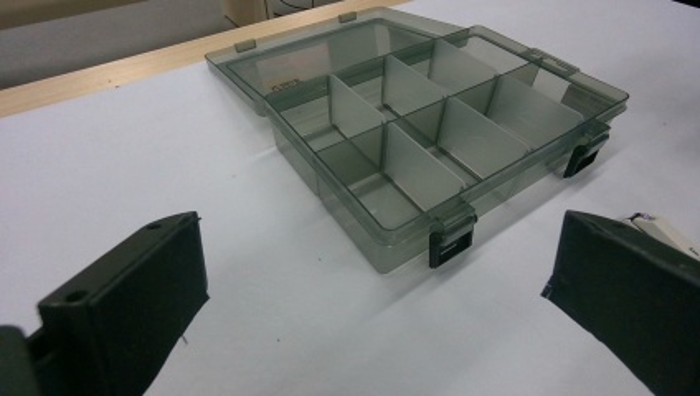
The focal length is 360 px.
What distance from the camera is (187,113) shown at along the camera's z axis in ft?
0.94

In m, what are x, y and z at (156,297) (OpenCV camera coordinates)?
(-0.035, 0.018, 0.065)

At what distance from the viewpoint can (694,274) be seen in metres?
0.06

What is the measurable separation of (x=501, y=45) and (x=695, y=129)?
163 mm

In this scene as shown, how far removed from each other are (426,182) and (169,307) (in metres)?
0.16

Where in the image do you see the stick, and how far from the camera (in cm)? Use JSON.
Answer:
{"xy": [661, 230], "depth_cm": 19.3}

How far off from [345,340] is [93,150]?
22.7 centimetres

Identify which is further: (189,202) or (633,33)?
(633,33)

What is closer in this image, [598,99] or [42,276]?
[42,276]

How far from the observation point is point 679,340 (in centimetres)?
6.2

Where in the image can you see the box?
(428,141)

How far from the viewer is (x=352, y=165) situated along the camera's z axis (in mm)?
218

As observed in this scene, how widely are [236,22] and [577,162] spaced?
2.07m

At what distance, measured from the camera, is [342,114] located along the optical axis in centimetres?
25.0

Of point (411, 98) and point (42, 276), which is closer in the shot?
point (42, 276)

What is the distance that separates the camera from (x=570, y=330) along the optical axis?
0.17 metres

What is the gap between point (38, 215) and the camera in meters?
0.22

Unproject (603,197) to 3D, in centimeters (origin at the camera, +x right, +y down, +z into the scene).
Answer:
(16.3, -0.1, 22.9)

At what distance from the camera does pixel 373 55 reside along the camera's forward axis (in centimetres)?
34.9
